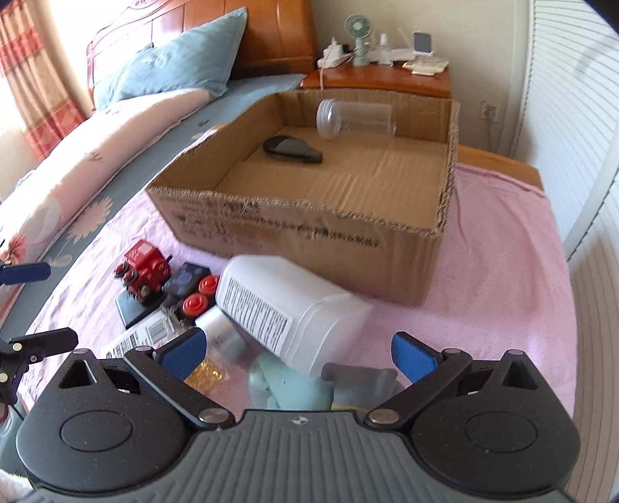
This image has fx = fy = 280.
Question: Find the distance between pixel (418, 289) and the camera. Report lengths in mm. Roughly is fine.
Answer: 175 millimeters.

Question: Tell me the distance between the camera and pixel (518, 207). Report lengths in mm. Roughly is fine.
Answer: 240 millimeters.

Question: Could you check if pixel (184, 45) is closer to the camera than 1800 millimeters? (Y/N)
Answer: Y.

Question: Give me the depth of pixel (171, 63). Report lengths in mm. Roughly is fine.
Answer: 833 millimeters.

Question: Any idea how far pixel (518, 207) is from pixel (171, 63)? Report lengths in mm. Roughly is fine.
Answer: 1189 millimeters.

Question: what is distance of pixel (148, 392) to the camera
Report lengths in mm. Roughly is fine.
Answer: 68 millimeters.

